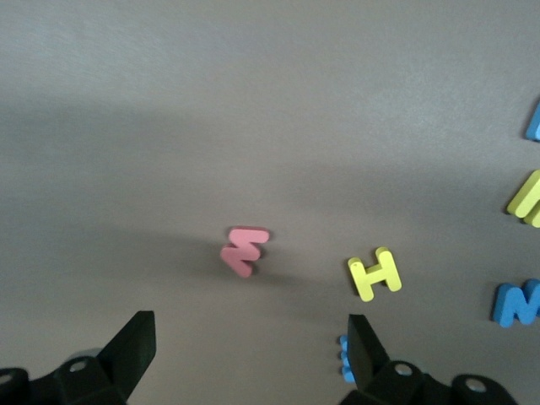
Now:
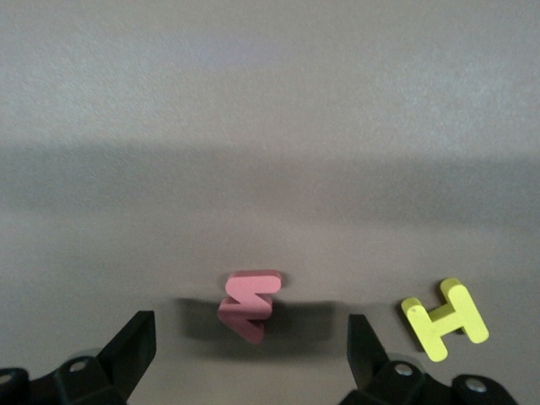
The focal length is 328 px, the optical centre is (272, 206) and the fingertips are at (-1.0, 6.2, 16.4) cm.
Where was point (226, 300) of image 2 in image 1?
[227, 245]
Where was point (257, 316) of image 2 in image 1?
[249, 258]
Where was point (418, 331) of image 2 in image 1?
[356, 279]
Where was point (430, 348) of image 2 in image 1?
[363, 292]
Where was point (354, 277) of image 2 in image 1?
[319, 239]
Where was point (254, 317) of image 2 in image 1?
[246, 258]
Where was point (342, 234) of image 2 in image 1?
[315, 208]
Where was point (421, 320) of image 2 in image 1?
[359, 272]
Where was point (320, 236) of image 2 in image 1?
[299, 208]
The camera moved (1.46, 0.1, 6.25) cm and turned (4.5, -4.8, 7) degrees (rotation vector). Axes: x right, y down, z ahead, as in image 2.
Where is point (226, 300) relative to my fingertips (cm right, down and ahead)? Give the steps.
Match in image 1: (227, 245)
Lens distortion: small
With the camera's turn undone = (227, 245) rotated by (-4.5, 4.8, -7) degrees = (261, 275)
Parallax in x = 261 - 226 = 35 px
Pixels from centre = 261 - 272 = -11 px
Depth = (focal length × move right - pixels from centre × move ahead) / parallax = (328 × 1.46 - (-11) × 6.25) / 35 = (478.88 - (-68.75)) / 35 = 547.63 / 35 = 15.6 cm
Right of the camera = (x - centre x) × depth / focal length = (226 - 272) × 15.6 / 328 = -2.2 cm
Down from the camera = (y - centre y) × depth / focal length = (300 - 206) × 15.6 / 328 = 4.5 cm
Offset = (right, down, depth) - fingertips = (-2.2, 4.5, 15.6) - (-1.0, 6.2, 16.4) = (-1.2, -1.7, -0.8) cm
Between the fingers? maybe
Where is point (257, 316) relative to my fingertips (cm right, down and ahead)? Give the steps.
Match in image 1: (249, 258)
Lens distortion: small
With the camera's turn undone = (249, 258) rotated by (-4.5, 4.8, -7) degrees = (285, 285)
Parallax in y = 285 - 316 = -31 px
Pixels from centre = 285 - 206 = 79 px
Depth = (focal length × move down - pixels from centre × move ahead) / parallax = (328 × 0.1 - 79 × 6.25) / (-31) = (32.8 - 493.75) / (-31) = -460.95 / (-31) = 14.9 cm
Right of the camera = (x - centre x) × depth / focal length = (257 - 272) × 14.9 / 328 = -0.7 cm
Down from the camera = (y - centre y) × depth / focal length = (316 - 206) × 14.9 / 328 = 5.0 cm
Offset = (right, down, depth) - fingertips = (-0.7, 5.0, 14.9) - (-1.0, 6.2, 16.4) = (0.3, -1.2, -1.5) cm
Between the fingers? maybe
